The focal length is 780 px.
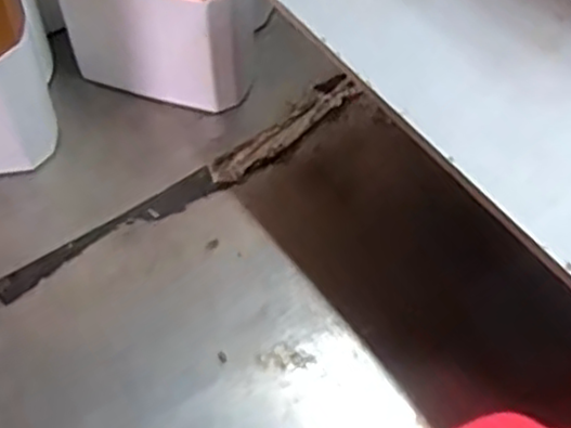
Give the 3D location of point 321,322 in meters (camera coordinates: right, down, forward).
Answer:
(0.017, 0.052, 0.387)

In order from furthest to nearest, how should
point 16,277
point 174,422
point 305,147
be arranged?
point 305,147 → point 16,277 → point 174,422

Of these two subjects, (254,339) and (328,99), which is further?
(328,99)

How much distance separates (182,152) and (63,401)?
15.3cm

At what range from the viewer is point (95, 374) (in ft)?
1.24

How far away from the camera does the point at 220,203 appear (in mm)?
431

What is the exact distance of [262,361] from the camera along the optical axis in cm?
37.8

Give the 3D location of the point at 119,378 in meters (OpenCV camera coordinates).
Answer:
(-0.079, 0.077, 0.375)

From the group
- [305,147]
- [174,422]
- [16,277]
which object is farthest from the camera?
[305,147]

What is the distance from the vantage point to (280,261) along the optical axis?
0.41m

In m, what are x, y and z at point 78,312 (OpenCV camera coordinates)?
(-0.104, 0.049, 0.395)

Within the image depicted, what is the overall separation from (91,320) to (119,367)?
3.0 cm

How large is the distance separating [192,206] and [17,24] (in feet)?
0.43

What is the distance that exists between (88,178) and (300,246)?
125 millimetres

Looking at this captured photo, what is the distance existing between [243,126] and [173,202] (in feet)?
0.21

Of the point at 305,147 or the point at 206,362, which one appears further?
the point at 305,147

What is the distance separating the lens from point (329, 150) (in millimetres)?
444

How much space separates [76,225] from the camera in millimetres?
419

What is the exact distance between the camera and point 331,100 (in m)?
0.46

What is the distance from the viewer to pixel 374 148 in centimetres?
43.7

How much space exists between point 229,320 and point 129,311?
0.167 feet

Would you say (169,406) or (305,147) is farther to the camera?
(305,147)

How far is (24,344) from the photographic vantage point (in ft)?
1.27
